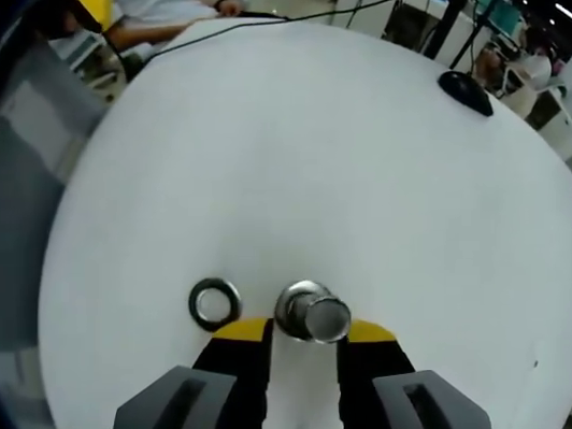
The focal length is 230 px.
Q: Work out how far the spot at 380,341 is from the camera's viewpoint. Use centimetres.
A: approx. 7.3 cm
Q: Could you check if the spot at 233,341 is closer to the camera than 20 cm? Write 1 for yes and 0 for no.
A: 1
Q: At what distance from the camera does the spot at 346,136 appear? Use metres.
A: approx. 0.180 m
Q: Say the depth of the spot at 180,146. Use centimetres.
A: approx. 17.1 cm
